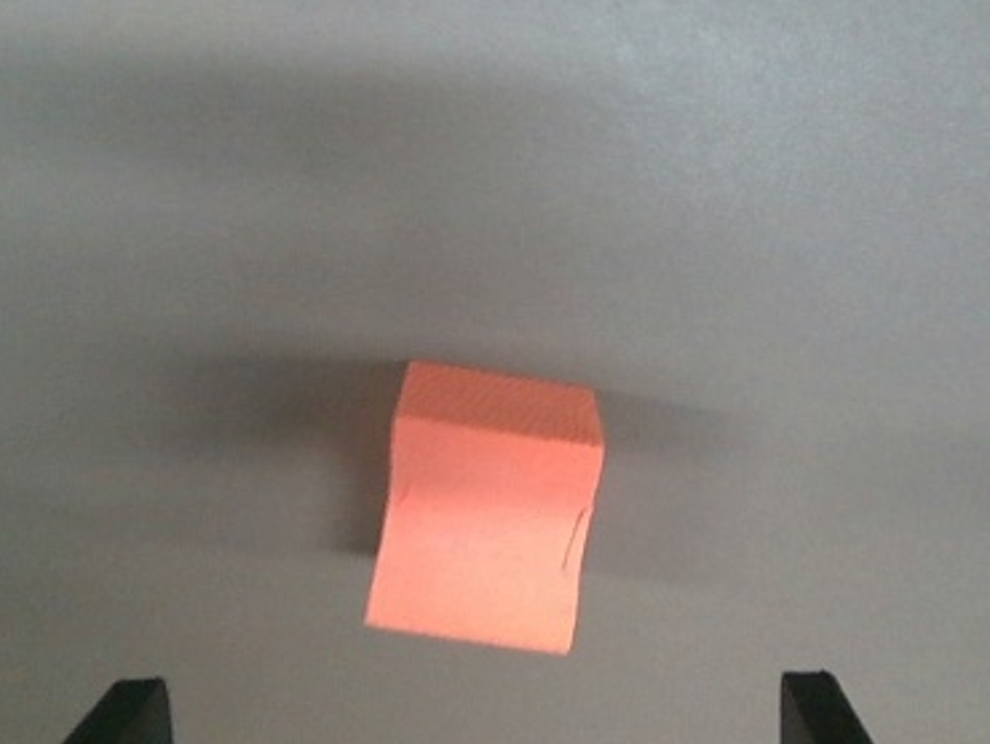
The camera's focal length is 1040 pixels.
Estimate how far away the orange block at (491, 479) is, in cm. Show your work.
Real size ≈ 8.0 cm
Edges: (466, 639), (508, 375)
Apparent size = √((508 - 466)² + (639 - 375)²) = 267 px
Depth = focal length × real size / apparent size = 1040 × 8.0 / 267 = 31.2 cm
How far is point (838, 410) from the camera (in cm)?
33.7
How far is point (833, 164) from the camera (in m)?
0.319
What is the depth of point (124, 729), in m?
0.133
